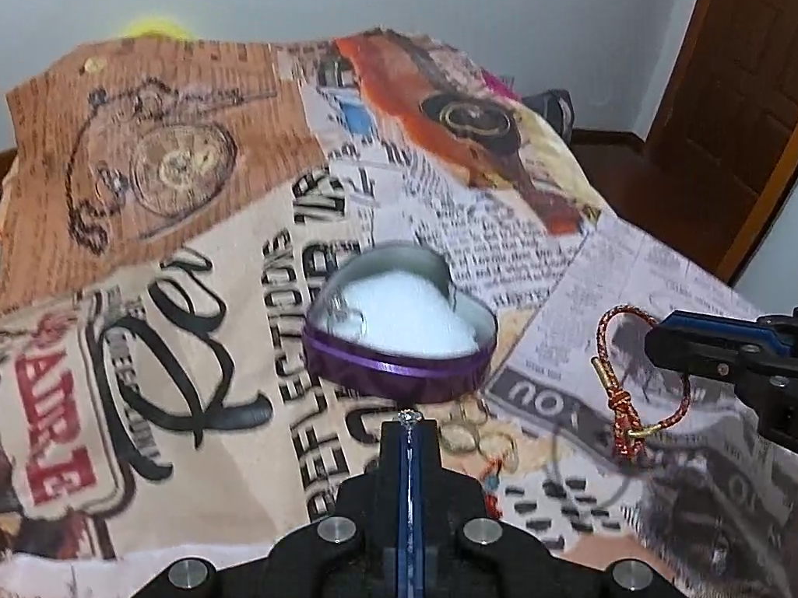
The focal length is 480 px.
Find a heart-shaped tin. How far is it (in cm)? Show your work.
Position in the image: (377, 373)
Endpoints: (320, 293), (490, 356)
Apparent span = sqrt((490 - 320)**2 + (356 - 293)**2) = 181 px
Actual span ~ 9.7 cm
Distance = focal length * actual span / apparent span = 480 * 9.7 / 181 = 25.7 cm
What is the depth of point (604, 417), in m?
0.244
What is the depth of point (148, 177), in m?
0.462
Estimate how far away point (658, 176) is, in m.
1.929
